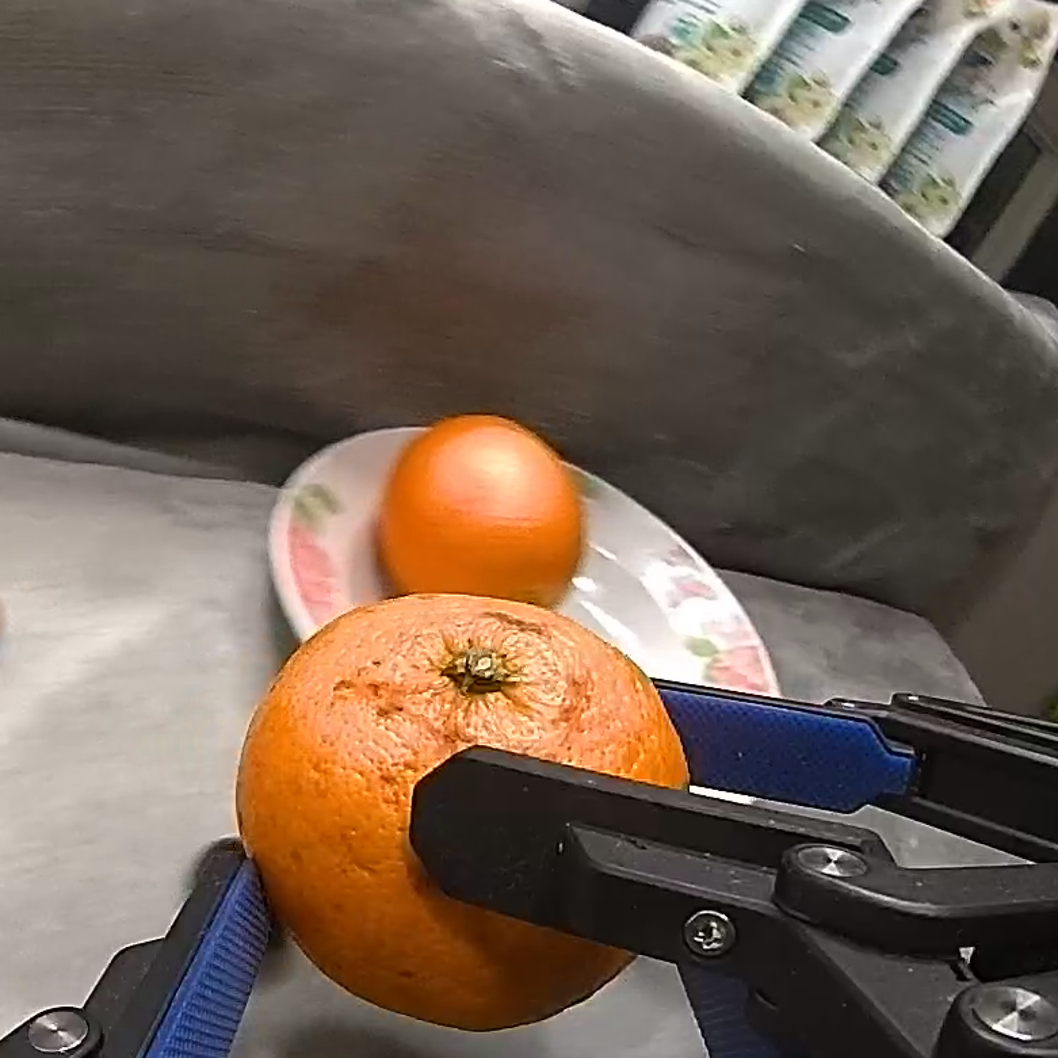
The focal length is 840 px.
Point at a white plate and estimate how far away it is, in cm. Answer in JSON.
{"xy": [646, 589], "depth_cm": 32.1}
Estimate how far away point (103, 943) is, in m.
0.167
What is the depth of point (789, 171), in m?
0.255
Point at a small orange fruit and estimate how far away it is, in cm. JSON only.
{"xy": [481, 510], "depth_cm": 23.7}
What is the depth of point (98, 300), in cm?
23.1
